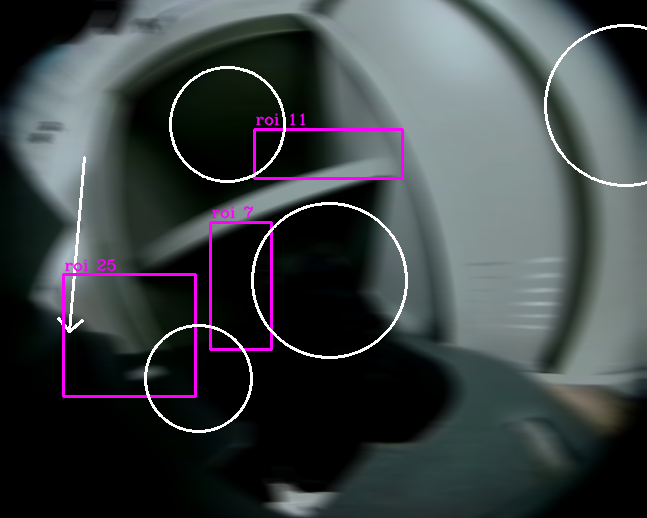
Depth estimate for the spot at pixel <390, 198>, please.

About 14.6 cm.

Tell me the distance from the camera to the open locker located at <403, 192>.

The open locker located at <403, 192> sits about 12.5 cm away.

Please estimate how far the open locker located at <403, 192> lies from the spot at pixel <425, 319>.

The distance is about 14.5 cm.

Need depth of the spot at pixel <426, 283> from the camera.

That's 13.9 cm.

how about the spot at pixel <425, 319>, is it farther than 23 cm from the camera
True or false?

False.

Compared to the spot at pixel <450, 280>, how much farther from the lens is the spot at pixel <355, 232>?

That's about 18.6 cm.

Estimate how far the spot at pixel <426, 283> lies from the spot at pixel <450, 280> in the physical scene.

Just about 5.3 cm.

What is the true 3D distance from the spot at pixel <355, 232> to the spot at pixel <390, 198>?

Just about 13.1 cm.

